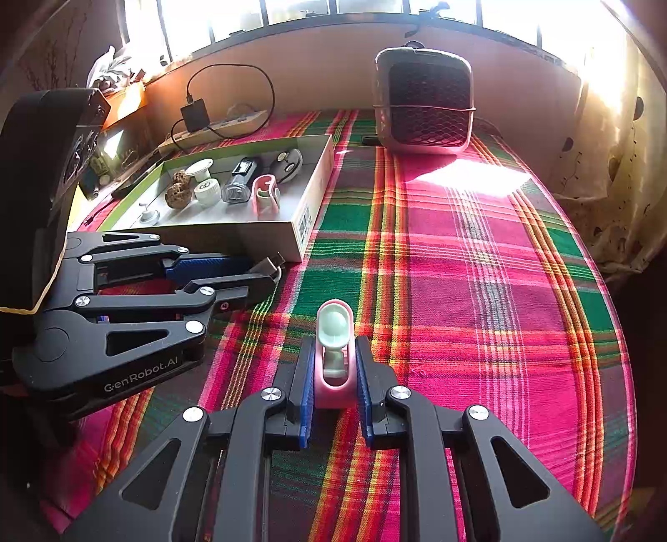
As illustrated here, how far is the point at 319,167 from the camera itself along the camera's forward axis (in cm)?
19.4

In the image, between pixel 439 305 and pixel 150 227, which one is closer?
pixel 439 305

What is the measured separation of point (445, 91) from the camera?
0.197 meters

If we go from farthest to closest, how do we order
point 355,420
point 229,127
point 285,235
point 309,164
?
point 229,127 → point 309,164 → point 285,235 → point 355,420

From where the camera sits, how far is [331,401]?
9.9cm

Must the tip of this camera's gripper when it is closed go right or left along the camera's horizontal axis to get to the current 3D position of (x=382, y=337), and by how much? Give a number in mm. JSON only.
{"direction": "right", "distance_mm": 26}

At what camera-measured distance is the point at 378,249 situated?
0.558ft

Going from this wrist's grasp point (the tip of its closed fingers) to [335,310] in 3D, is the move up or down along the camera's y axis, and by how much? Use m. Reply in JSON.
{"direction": "up", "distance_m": 0.023}

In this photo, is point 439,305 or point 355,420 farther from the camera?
point 439,305

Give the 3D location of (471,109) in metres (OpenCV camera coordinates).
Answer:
(0.157, -0.191, 0.209)

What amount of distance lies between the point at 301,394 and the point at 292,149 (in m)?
0.231

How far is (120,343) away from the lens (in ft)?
0.223

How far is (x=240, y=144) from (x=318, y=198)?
135 mm

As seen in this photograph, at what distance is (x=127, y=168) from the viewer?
0.453 metres

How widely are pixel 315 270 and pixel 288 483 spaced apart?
125 mm

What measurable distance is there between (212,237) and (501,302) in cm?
19.6

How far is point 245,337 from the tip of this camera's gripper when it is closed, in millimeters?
52

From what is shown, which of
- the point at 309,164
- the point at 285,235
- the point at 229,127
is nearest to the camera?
the point at 285,235

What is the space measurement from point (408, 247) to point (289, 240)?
0.079 meters

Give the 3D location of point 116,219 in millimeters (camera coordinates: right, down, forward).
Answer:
(-249, -70, 214)

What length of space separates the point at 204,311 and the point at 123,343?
0.042m

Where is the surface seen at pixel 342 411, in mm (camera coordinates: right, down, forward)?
(5, 62, 109)

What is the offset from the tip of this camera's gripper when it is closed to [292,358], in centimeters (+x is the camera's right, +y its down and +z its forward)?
(-2.1, 0.5, 0.0)

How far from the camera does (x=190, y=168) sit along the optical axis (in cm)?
23.5

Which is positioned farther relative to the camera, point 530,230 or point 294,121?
point 294,121

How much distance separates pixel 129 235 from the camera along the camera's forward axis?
0.126 m

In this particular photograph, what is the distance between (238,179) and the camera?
218 mm
